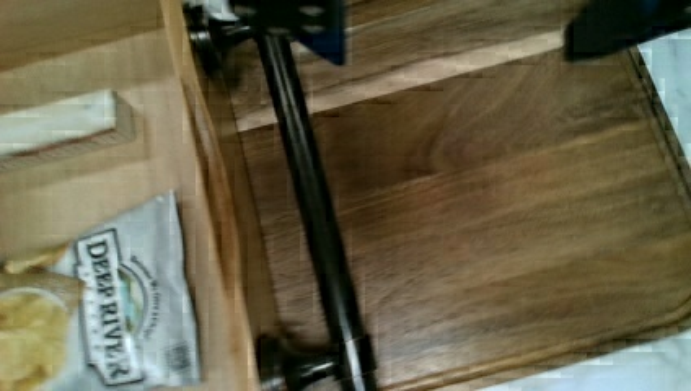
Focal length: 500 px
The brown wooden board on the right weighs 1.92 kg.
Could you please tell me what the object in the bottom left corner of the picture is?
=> A Deep River chip bag
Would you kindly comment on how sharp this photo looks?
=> The photo is somewhat blurry and grainy, with soft edges and little fine detail.
Does pixel [556, 87] fall at a range of less than 50 cm from the camera? True or false?
=> true
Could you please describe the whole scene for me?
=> An open wooden drawer on the left holds a silver Deep River chip bag and a pale, box-like object. A dark bar handle is attached to the drawer's front. To the right, a brown wooden board lies on a whitish surface, with dark parts, probably of the gripper, showing at the top edge.
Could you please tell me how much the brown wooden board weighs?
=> The brown wooden board weighs 1.92 kg.
how far away is pixel [569, 266] from the camera in this shot
Measure in cm.
=> 35.5
what is distance of pixel [49, 305] to the camera
Measure in cm.
=> 31.9
Identify whichever of the handle located at [315, 202] and the point located at [504, 202] lies farther from the camera.
=> point located at [504, 202]
